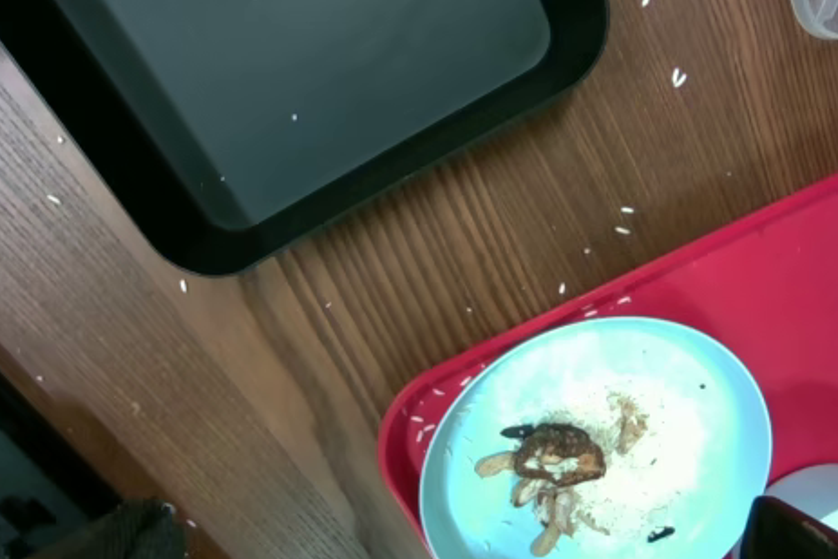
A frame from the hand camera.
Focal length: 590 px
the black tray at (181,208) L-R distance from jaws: left by 12cm
